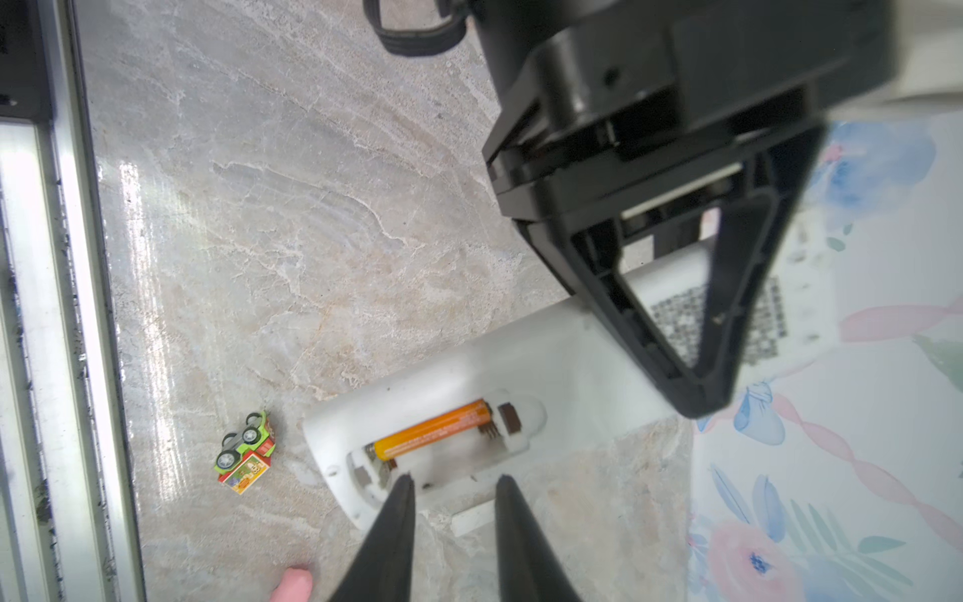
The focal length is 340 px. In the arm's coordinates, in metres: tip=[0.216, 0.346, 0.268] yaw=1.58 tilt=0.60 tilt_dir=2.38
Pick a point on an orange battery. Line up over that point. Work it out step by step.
Orange battery: at (473, 415)
Where the gripper would land: (452, 493)
Error right in the picture ≈ 0.014 m
Error up in the picture ≈ 0.014 m
Picture right, in the arm's axes = (cos(yaw), sin(yaw)) = (cos(1.58), sin(1.58)) = (-0.009, 1.000)
Picture up, in the arm's axes = (-sin(yaw), cos(yaw)) = (-1.000, -0.009)
Move = error right × picture right + error up × picture up = 0.014 × (-0.009, 1.000) + 0.014 × (-1.000, -0.009) = (-0.014, 0.014) m
Goal = tip + move = (0.216, 0.346) + (-0.014, 0.014) = (0.202, 0.360) m
Distance to move = √((-0.014)² + 0.014²) = 0.01980 m
Already lined up (within 0.02 m)? 0.01980 < 0.02, so yes
